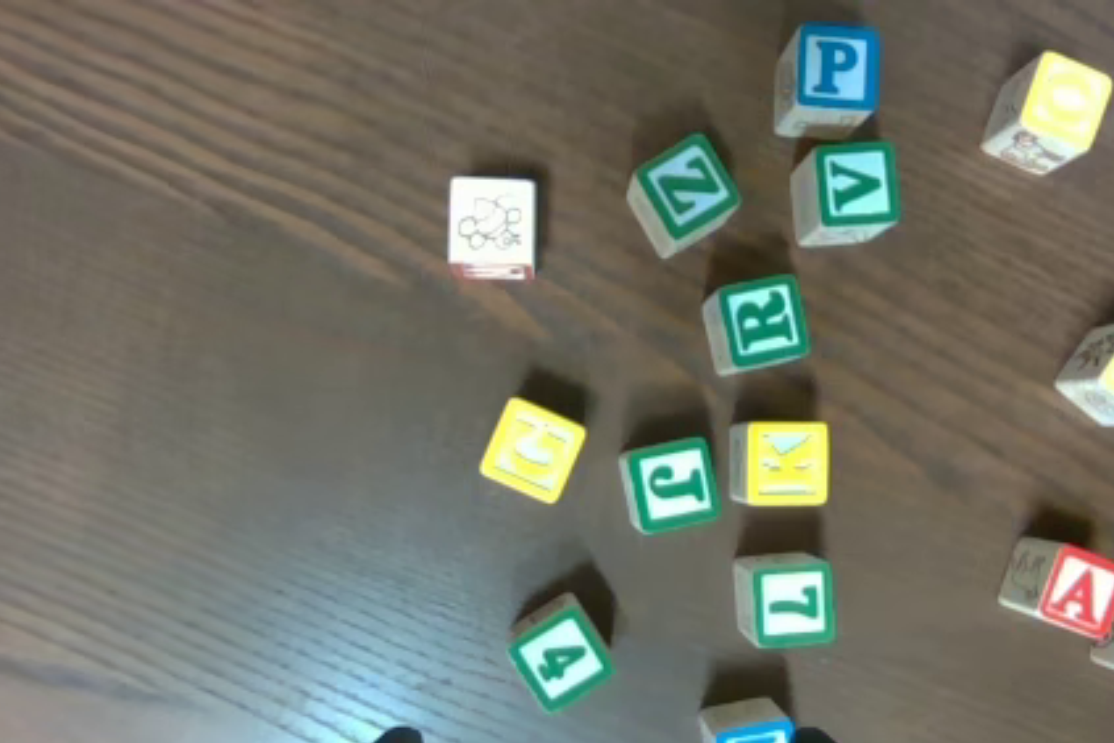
Before the grasp: does the yellow block located at (x=528, y=457) fit within a 1.7 centimeters grip aperture? Return a boolean.
False
How much distance separates the camera from the yellow block located at (x=528, y=457)?
30.6 centimeters.
